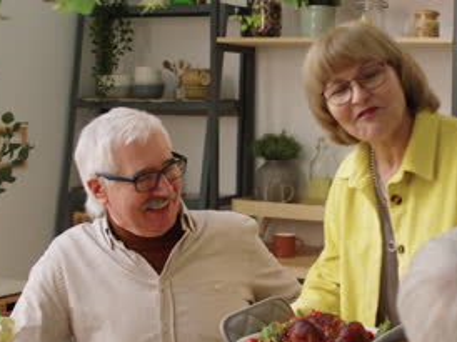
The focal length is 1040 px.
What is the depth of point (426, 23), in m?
3.998
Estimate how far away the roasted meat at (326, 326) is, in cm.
203.5
